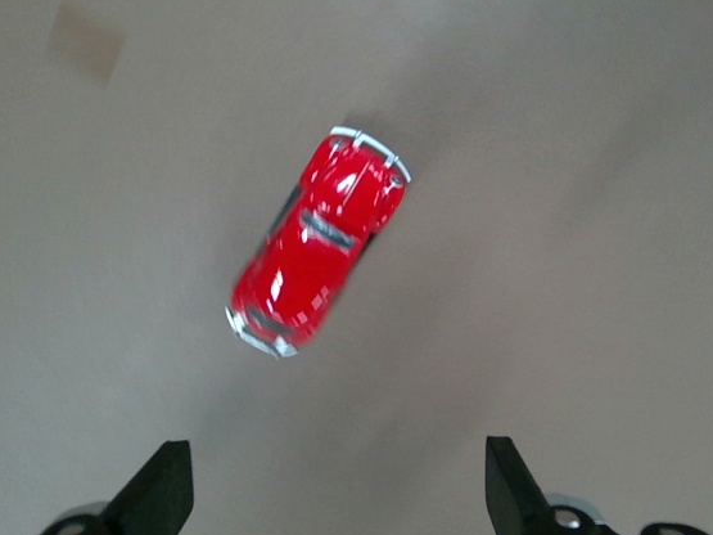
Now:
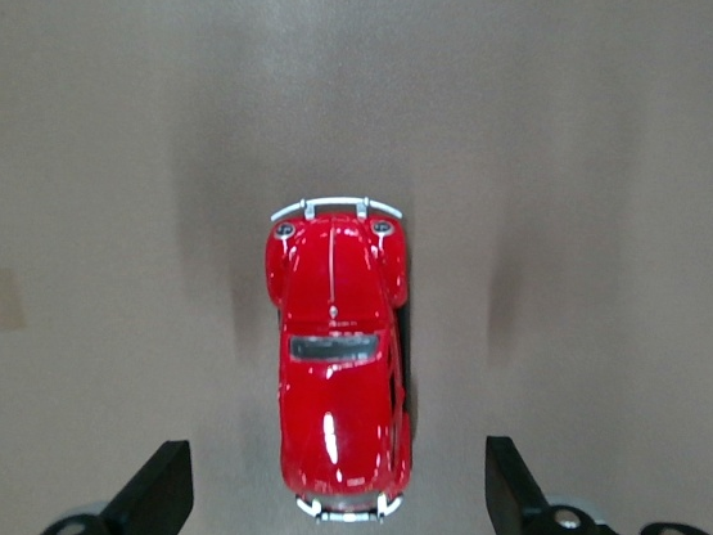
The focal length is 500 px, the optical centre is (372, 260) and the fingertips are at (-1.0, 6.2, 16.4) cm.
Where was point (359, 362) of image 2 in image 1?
[335, 248]
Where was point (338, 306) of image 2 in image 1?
[343, 210]
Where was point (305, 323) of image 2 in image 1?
[317, 207]
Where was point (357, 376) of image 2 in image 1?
[324, 256]
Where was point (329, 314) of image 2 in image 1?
[335, 211]
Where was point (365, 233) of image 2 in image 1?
[384, 178]
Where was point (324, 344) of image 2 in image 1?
[320, 225]
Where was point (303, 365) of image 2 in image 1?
[301, 231]
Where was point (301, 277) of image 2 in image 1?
[330, 178]
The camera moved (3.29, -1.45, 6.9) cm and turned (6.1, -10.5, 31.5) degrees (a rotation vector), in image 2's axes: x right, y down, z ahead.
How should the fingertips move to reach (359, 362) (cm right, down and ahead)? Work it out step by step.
Match in image 1: (335, 248)
Lens distortion: small
Without the rotation = (335, 248) rotated by (-6.1, 10.5, -31.5) degrees = (436, 295)
Shift in x = 436 - 359 = 77 px
Pixels from centre = 436 - 372 = 64 px
Depth = (focal length * move right - pixels from centre * move ahead) / shift = (500 * 3.29 - 64 * 6.9) / 77 = (1645 - 441.6) / 77 = 1203.4 / 77 = 15.6 cm
Right of the camera = (x - centre x) * depth / focal length = (359 - 372) * 15.6 / 500 = -0.4 cm
Down from the camera = (y - centre y) * depth / focal length = (362 - 260) * 15.6 / 500 = 3.2 cm
Offset = (right, down, depth) - fingertips = (-0.4, 3.2, 15.6) - (-1.0, 6.2, 16.4) = (0.6, -3.0, -0.8) cm
Between the fingers? no
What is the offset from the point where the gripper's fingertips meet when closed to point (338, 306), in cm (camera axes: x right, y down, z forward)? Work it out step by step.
Match in image 1: (343, 210)
Lens distortion: small
Without the rotation = (343, 210) rotated by (-6.1, 10.5, -31.5) degrees = (423, 259)
Shift in x = 423 - 338 = 85 px
Pixels from centre = 423 - 372 = 51 px
Depth = (focal length * move right - pixels from centre * move ahead) / shift = (500 * 3.29 - 51 * 6.9) / 85 = (1645 - 351.9) / 85 = 1293.1 / 85 = 15.2 cm
Right of the camera = (x - centre x) * depth / focal length = (338 - 372) * 15.2 / 500 = -1.0 cm
Down from the camera = (y - centre y) * depth / focal length = (306 - 260) * 15.2 / 500 = 1.4 cm
Offset = (right, down, depth) - fingertips = (-1.0, 1.4, 15.2) - (-1.0, 6.2, 16.4) = (0.0, -4.8, -1.2) cm
Between the fingers? no
